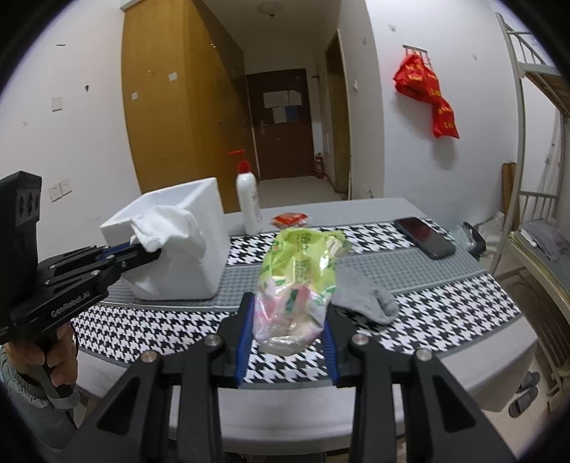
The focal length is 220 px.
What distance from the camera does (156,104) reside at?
1.137 metres

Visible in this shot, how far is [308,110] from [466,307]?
3.884 meters

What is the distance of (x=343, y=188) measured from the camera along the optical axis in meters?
2.888

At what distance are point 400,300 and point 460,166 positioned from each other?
1.641 m

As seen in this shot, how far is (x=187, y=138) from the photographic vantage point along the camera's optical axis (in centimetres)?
129.0

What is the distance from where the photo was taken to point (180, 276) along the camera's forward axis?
0.311 m

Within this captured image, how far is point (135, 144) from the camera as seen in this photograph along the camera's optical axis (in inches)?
50.09

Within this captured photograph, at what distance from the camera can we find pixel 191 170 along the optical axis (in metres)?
1.413

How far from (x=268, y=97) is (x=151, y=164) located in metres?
2.738

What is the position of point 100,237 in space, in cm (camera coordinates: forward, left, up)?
(102.4, 117.7, 3.0)

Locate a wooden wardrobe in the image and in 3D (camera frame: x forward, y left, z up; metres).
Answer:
(178, 107), at (1.166, 0.739, 0.935)

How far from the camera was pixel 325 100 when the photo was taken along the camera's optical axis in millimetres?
2651

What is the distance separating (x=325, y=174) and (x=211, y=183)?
3.562 meters

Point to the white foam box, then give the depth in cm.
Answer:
(188,277), 31.1 cm

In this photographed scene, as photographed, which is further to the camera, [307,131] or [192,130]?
[307,131]

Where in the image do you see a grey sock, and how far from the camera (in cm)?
(363,299), 26.7 cm

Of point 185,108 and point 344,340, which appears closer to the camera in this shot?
point 344,340

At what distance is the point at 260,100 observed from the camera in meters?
3.210

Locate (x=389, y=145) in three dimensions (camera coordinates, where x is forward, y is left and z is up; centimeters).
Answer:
(119.5, -67.2, 62.6)

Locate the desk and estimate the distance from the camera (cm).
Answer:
(445,303), 25.9 cm

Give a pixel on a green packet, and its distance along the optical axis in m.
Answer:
[299,278], 0.111 m

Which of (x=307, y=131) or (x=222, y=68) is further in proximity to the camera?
(x=307, y=131)

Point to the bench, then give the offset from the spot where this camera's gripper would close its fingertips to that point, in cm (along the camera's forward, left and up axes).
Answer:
[356, 210], offset (44.5, -19.5, 12.4)
